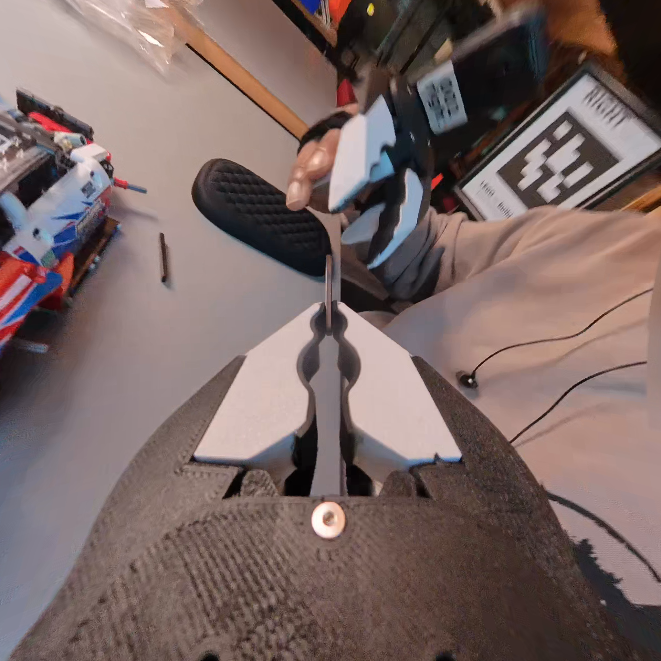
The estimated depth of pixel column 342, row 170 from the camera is 151 millimeters.
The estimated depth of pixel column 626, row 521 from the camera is 161 millimeters.
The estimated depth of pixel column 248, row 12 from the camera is 793 millimeters.
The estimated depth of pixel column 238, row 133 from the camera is 442 millimeters.
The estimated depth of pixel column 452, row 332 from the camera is 282 millimeters.
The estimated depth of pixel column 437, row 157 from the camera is 1038 millimeters.
